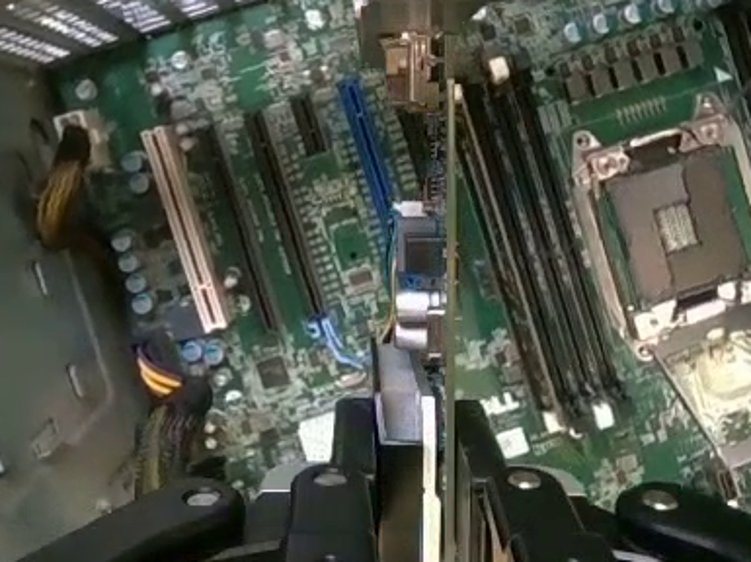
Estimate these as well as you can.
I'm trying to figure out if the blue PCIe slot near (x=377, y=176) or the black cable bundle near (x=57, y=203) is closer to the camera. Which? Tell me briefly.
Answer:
Closer: the black cable bundle
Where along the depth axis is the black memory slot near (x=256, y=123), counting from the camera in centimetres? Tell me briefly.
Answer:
31.3 cm from the camera.
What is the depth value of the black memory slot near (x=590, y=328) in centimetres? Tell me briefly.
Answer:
32.3 cm or so.
